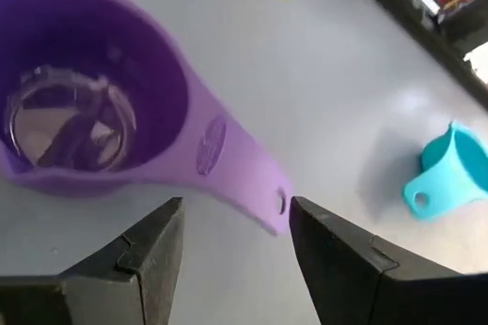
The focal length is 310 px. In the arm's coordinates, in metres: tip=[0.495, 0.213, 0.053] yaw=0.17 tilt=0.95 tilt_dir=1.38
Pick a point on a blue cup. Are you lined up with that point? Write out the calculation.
Blue cup: pixel (458, 178)
Where the gripper would land if it went straight down: (203, 240)
Gap right in the image ≈ 0.185 m
Gap up in the image ≈ 0.060 m
Image right, in the arm's axes = (cos(yaw), sin(yaw)) = (cos(0.17), sin(0.17)) = (0.986, 0.169)
Image up, in the arm's axes = (-sin(yaw), cos(yaw)) = (-0.169, 0.986)
Move = gap right * image right + gap up * image up = 0.185 * (0.986, 0.169) + 0.060 * (-0.169, 0.986) = (0.172, 0.090) m
Target = tip + move = (0.495, 0.213) + (0.172, 0.090) = (0.667, 0.303) m
Length of the move = sqrt(0.172^2 + 0.090^2) = 0.194 m
Lined up (within 0.02 m)? 0.194 >= 0.02, so no
